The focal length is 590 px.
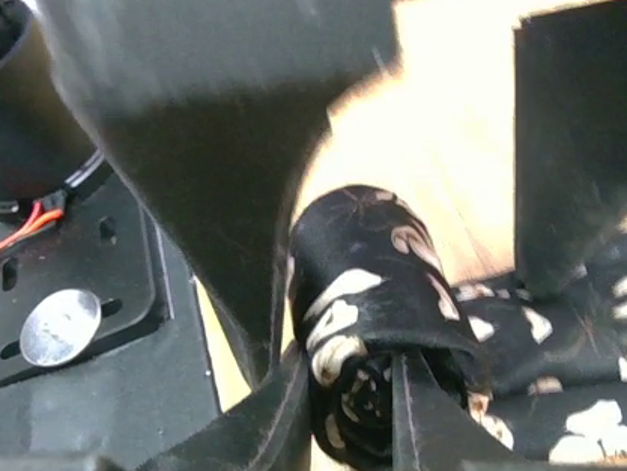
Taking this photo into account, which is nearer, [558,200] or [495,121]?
[558,200]

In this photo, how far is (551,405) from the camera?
15.1 cm

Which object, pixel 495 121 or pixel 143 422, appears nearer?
pixel 143 422

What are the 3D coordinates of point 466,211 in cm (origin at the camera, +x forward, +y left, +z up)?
(19.6, -5.2, 0.8)

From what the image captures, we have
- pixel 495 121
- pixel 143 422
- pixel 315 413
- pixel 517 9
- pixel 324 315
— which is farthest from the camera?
pixel 517 9

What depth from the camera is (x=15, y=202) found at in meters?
0.245

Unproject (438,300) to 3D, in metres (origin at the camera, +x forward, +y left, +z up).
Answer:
(0.123, -0.027, -0.014)

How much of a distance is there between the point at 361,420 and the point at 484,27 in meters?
0.188

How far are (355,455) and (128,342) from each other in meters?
0.115

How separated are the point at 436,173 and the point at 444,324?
10.1 cm

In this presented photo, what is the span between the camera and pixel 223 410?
0.183 metres

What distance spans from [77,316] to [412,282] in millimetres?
136

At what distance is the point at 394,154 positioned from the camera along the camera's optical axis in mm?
220

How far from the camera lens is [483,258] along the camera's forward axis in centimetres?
18.5

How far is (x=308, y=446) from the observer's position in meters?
0.089

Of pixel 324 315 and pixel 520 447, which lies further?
pixel 520 447

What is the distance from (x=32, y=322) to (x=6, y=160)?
0.061 m

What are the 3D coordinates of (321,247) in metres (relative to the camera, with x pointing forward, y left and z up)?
(0.137, -0.002, -0.003)

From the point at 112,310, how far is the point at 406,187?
0.113 metres

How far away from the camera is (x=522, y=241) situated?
0.550 feet

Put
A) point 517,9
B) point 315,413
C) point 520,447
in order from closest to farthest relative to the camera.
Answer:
point 315,413 → point 520,447 → point 517,9

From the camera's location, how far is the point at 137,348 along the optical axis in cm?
20.6

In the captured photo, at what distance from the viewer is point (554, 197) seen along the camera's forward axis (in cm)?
15.4
